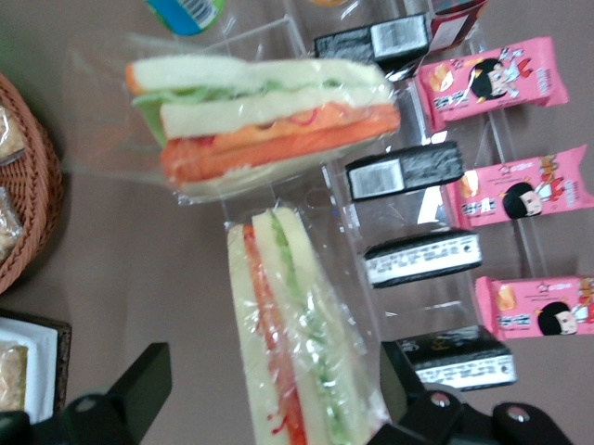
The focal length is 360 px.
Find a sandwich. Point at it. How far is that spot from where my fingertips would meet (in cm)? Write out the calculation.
Where the fingertips would meet: at (278, 345), depth ~ 15.5 cm
Sandwich: at (314, 396), depth ~ 14.9 cm
Forward = object depth - fingertip depth = 14.9 - 15.5 = -0.6 cm
Right of the fingertips ~ 1.5 cm
Down from the fingertips ~ 1.9 cm
Total distance = sqrt(forward**2 + right**2 + down**2) = sqrt((-0.6)**2 + 1.5**2 + 1.9**2) = 2.5 cm
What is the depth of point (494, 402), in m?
0.371
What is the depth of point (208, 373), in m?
0.412
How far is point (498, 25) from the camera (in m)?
0.350
